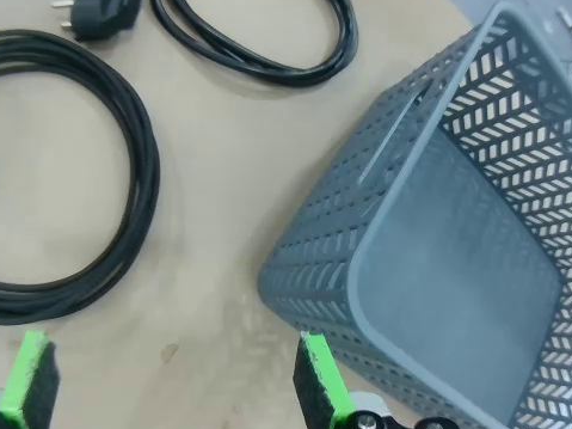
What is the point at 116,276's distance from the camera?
8.87 inches

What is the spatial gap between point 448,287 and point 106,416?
26.5 cm

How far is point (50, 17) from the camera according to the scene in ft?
0.775

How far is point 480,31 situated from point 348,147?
0.118 metres

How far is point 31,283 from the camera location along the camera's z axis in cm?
21.5

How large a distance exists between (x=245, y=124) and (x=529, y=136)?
21.3 cm

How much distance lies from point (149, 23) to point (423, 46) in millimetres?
233

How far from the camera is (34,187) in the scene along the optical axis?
222 mm

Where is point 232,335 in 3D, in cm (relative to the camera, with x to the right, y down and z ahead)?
(-3.3, 7.3, 25.5)

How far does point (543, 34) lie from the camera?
1.814 m

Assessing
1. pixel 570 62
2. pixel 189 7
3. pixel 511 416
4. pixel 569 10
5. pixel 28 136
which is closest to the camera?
pixel 28 136

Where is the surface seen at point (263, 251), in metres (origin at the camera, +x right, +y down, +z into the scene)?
(-0.014, 0.023, 0.270)

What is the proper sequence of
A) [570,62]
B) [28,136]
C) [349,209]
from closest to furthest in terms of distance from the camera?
[349,209]
[28,136]
[570,62]

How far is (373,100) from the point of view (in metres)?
0.321

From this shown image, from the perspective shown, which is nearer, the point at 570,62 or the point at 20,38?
the point at 20,38

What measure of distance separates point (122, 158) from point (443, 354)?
27.3 cm

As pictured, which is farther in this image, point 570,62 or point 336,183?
point 570,62

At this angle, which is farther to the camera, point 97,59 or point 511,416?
point 511,416

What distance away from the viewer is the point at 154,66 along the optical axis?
260 mm

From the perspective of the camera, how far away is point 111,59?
250 millimetres

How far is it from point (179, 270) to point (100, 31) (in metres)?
0.149

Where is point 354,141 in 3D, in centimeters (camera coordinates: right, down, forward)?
(4.5, -4.8, 28.0)

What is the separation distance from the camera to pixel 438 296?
320mm
